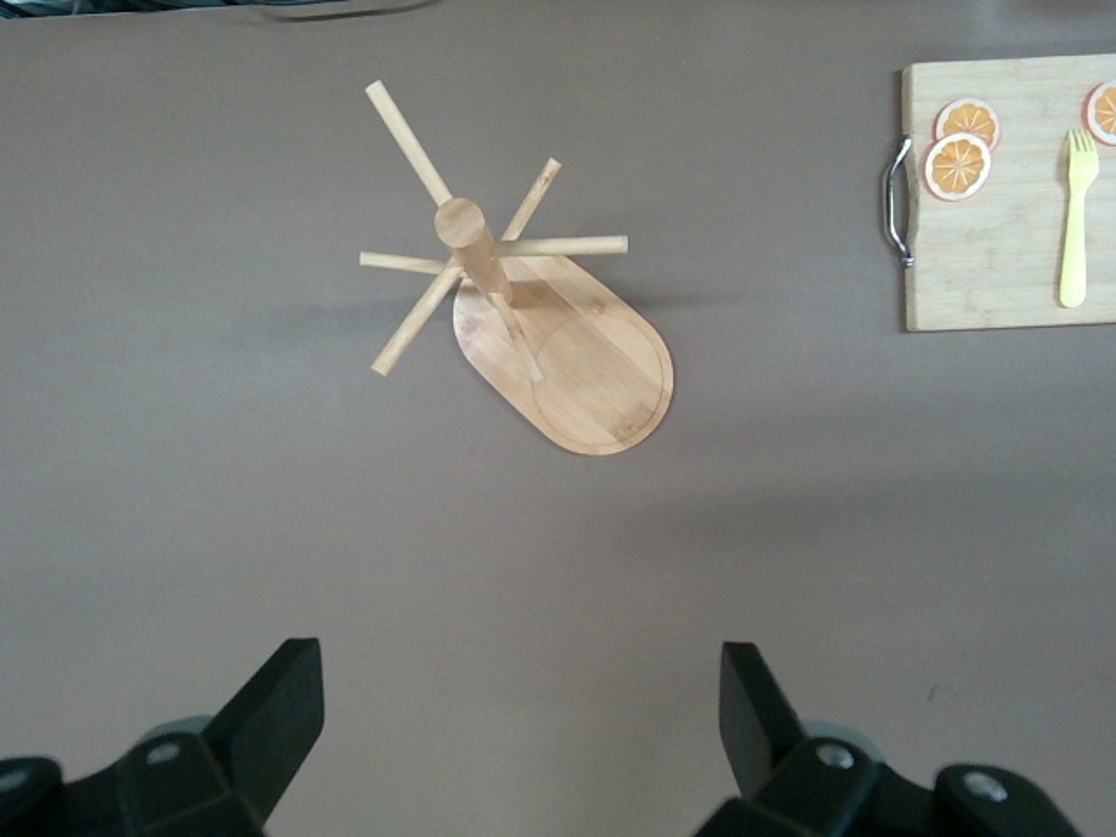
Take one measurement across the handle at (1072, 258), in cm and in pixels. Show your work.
Actual size ≈ 10.3 cm
Endpoints: (1072, 192), (1072, 307)
Size in pixels = 307 - 192 = 115 px
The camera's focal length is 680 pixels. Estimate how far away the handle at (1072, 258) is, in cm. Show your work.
Distance from the camera = focal length × actual size / size in pixels = 680 × 10.3 / 115 = 60.9 cm
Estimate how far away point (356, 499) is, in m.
0.627
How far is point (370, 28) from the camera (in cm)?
60.0
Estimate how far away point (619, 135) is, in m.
0.611
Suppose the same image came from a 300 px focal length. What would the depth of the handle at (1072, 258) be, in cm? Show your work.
Distance from the camera = focal length × actual size / size in pixels = 300 × 10.3 / 115 = 26.9 cm
